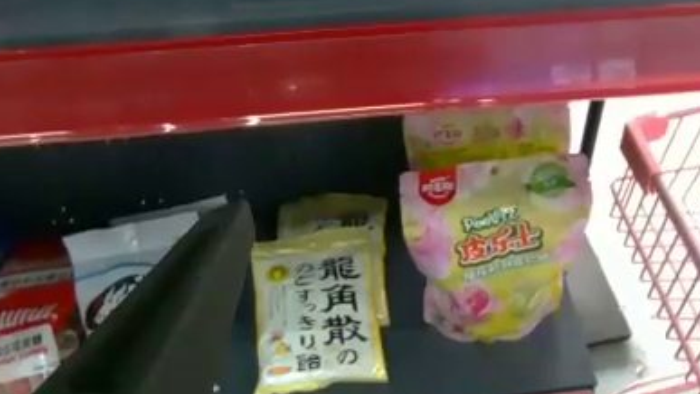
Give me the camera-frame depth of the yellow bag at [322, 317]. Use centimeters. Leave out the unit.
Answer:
62.0
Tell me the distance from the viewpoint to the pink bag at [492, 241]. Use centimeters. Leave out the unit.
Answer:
52.9
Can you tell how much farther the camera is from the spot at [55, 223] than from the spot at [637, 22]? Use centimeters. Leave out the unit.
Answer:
52.8
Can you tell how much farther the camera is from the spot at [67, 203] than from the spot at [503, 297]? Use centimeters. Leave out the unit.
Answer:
20.6
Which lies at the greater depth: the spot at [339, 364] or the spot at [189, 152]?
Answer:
spot at [189, 152]
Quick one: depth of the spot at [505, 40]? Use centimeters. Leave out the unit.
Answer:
26.6
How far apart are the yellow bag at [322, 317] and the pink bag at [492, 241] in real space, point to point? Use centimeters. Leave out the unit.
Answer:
19.9
